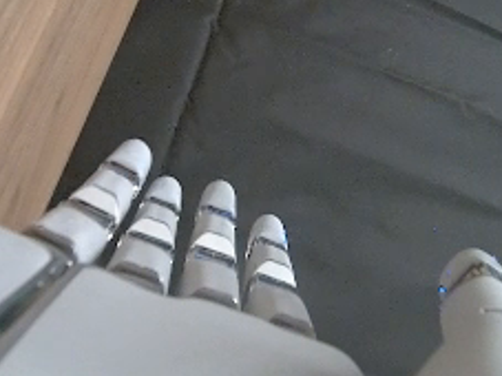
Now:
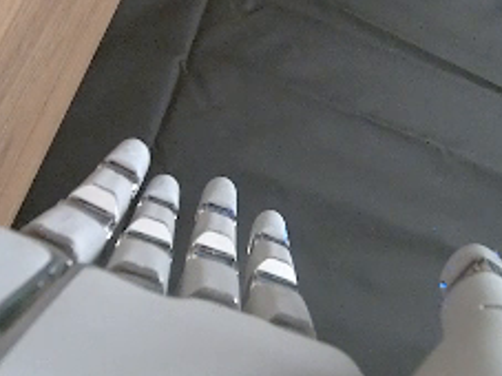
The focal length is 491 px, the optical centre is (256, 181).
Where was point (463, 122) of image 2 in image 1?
[483, 77]
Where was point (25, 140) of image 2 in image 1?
[74, 94]
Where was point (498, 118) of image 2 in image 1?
out of view
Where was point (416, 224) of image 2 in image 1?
[434, 174]
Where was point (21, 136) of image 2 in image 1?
[71, 90]
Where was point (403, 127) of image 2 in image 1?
[424, 81]
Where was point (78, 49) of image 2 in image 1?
[119, 10]
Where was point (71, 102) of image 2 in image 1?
[113, 60]
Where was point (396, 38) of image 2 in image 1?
out of view
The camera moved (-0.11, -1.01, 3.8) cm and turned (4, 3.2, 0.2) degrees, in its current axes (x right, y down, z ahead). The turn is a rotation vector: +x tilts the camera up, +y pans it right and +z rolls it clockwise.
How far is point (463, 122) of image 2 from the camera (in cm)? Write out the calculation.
In image 1: (483, 77)
Lens distortion: small, but non-square pixels can throw off triangulation
Depth by eye ~ 52.6 cm
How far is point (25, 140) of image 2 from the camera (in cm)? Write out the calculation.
In image 1: (74, 94)
Lens distortion: small, but non-square pixels can throw off triangulation
Depth by eye ~ 39.0 cm
